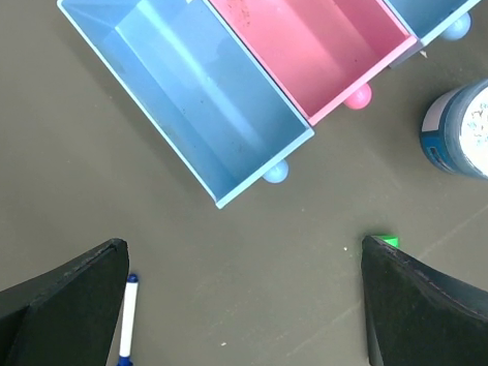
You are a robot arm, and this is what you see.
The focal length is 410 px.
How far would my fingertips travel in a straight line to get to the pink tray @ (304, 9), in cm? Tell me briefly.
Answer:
It measures 22.1 centimetres.
